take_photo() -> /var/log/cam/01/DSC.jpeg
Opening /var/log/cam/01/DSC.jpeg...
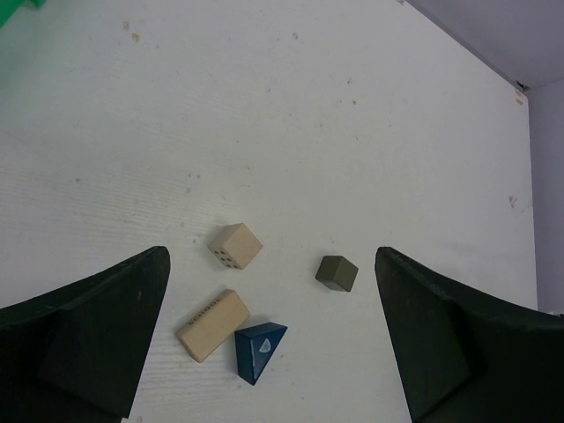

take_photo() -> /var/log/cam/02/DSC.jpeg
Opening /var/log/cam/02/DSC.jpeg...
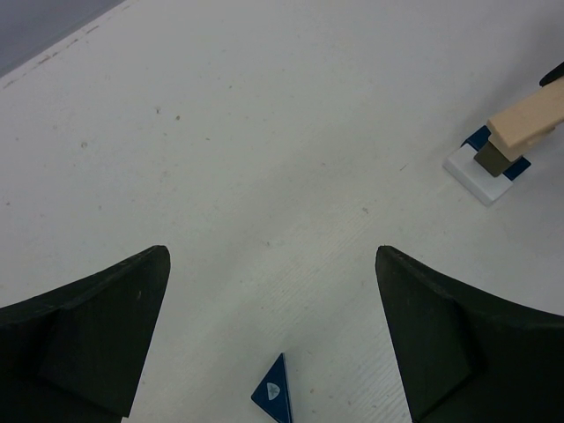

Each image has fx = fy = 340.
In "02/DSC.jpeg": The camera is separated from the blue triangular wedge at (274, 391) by twenty-six centimetres.
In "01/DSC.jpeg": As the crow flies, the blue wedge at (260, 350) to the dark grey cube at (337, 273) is eleven centimetres.
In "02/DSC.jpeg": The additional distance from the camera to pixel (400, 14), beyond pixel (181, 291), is eleven centimetres.
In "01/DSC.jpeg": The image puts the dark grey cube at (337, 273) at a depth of thirty-six centimetres.
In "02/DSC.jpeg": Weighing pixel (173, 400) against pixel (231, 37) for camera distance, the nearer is pixel (173, 400).
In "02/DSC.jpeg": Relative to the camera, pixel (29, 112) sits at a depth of forty centimetres.
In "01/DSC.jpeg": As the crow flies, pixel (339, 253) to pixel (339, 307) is six centimetres.
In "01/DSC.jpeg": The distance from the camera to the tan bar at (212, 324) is twenty-nine centimetres.
